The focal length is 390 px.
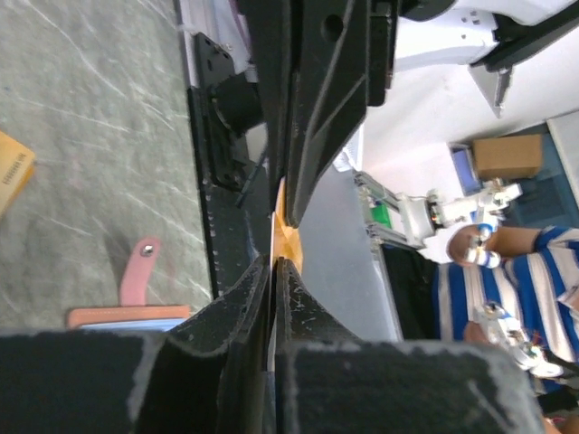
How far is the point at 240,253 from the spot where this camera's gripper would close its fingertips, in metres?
0.283

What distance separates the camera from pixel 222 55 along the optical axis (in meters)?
0.504

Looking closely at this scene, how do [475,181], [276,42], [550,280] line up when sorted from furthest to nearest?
[475,181]
[550,280]
[276,42]

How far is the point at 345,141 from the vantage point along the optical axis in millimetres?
189

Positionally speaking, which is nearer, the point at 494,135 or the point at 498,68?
the point at 498,68

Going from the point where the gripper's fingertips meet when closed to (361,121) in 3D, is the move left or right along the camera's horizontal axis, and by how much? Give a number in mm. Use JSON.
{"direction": "right", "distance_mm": 41}

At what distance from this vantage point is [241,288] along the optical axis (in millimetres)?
106

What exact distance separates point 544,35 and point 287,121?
406mm

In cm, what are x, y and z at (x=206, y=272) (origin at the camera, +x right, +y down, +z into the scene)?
(-8.0, 5.4, 37.7)

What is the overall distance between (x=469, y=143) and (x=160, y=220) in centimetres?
238.3

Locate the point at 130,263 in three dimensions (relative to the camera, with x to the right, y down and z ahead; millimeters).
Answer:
(-117, 34, 288)

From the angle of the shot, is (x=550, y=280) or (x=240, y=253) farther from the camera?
(x=550, y=280)

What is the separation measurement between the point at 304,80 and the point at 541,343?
106.0cm

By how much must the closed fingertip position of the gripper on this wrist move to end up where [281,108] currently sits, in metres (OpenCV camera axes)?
(0.002, -0.062, 0.008)

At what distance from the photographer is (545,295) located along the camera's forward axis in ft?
3.239

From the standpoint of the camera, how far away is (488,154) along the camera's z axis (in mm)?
2238

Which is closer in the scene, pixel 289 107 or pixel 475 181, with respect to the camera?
pixel 289 107

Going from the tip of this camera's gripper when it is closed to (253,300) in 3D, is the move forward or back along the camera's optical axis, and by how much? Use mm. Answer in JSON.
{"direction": "back", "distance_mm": 51}

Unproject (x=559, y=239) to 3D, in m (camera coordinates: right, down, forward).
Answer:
(0.746, 0.061, 1.065)

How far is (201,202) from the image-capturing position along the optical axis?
408 millimetres

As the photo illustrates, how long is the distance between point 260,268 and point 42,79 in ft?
0.862

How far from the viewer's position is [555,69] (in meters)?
1.660

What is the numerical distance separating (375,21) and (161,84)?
0.290 m

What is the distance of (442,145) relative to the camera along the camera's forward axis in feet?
7.626

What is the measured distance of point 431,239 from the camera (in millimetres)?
1257

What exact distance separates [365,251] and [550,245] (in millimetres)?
626

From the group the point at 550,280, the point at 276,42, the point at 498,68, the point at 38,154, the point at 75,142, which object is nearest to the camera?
the point at 276,42
